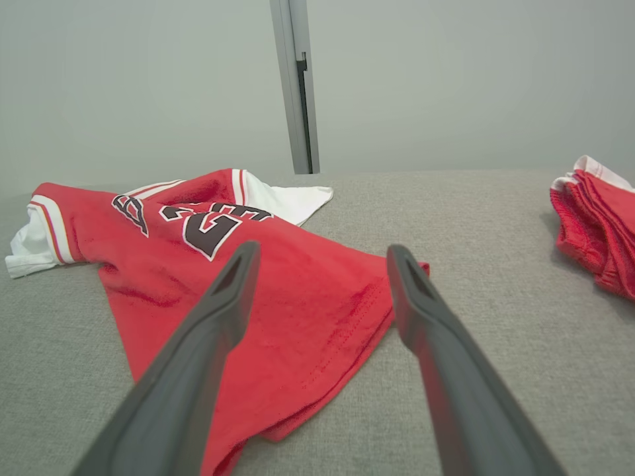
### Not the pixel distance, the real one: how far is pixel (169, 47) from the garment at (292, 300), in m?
0.684

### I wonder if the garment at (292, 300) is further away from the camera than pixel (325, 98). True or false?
false

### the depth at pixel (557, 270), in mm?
242

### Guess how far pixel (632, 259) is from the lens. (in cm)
19.7

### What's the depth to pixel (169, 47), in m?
0.659

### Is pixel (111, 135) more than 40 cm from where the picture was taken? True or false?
true

